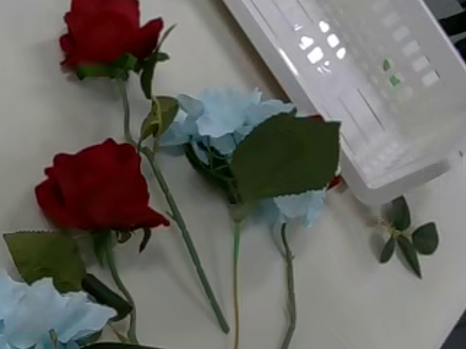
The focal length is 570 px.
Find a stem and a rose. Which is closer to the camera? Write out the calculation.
Stem: at (287, 248), depth ≈ 57.5 cm
Rose: at (107, 184), depth ≈ 39.9 cm
Comparison: 39.9 < 57.5
Answer: rose
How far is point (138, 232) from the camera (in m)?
0.477
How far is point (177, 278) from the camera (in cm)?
48.0
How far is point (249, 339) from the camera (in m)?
0.501
